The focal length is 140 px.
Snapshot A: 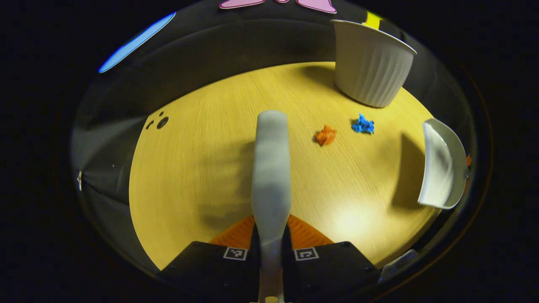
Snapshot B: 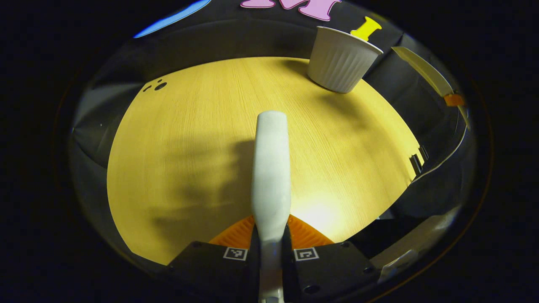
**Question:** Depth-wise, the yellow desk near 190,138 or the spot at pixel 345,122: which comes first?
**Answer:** The yellow desk near 190,138.

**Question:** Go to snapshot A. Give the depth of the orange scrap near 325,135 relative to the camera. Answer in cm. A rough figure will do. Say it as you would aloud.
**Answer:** Twenty-one centimetres.

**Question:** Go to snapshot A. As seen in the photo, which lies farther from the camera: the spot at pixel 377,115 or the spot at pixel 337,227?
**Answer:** The spot at pixel 377,115.

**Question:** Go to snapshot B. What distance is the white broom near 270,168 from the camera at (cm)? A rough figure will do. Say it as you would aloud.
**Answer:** Eleven centimetres.

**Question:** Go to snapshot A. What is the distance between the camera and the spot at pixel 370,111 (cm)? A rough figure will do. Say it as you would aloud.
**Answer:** Twenty-four centimetres.

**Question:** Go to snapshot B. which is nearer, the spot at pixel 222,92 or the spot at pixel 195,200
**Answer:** The spot at pixel 195,200.

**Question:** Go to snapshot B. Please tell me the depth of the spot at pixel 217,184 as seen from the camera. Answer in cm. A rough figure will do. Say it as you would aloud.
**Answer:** Twenty centimetres.

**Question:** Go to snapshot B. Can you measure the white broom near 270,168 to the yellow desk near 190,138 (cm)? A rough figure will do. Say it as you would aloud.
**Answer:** Twenty centimetres.

